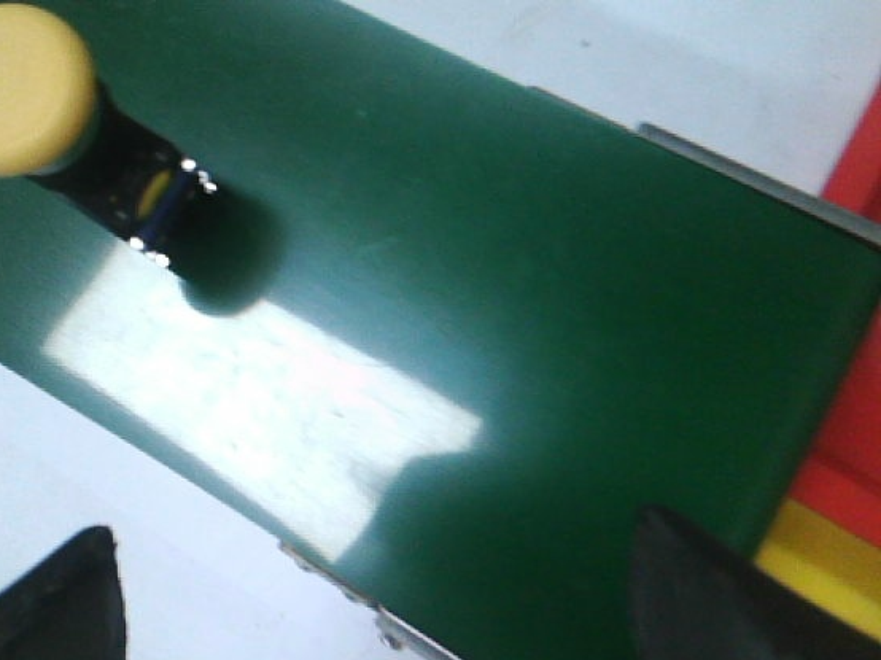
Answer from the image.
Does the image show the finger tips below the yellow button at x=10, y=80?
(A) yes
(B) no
A
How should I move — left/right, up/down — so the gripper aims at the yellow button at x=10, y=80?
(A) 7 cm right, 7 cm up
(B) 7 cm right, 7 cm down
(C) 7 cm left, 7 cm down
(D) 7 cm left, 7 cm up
D
